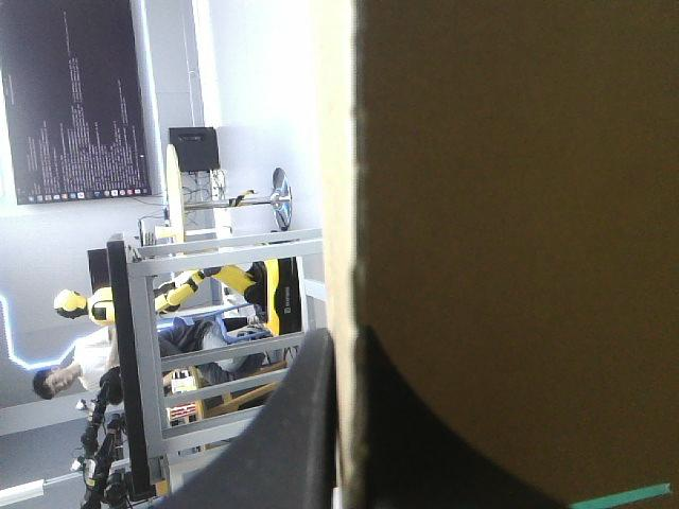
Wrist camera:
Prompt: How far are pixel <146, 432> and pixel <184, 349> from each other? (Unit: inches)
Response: distance from pixel <146, 432> to pixel <184, 349> is roughly 74.4 inches

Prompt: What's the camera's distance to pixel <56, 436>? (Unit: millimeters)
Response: In camera coordinates, pixel <56, 436> has a depth of 4493 millimeters.

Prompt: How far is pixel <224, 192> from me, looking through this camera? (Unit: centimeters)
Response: Measured from the camera, pixel <224, 192> is 457.7 centimeters away.

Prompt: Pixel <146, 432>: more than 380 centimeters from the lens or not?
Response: No

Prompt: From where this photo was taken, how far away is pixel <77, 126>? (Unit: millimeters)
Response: The camera is separated from pixel <77, 126> by 4817 millimeters.

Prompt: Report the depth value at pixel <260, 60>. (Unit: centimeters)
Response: From the lens, pixel <260, 60> is about 337.5 centimeters away.

